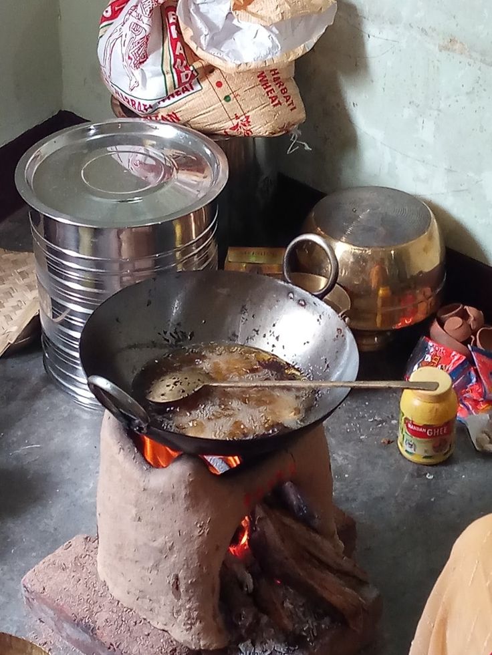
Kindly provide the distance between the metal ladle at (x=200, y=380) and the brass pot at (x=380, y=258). 2.3 ft
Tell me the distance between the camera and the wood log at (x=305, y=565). 6.5 ft
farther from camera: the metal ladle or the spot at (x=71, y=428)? The spot at (x=71, y=428)
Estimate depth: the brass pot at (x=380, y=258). 8.1 ft
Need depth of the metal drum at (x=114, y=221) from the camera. 7.5 ft
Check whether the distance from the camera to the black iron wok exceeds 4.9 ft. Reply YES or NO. YES
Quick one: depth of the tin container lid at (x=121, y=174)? 7.9 ft
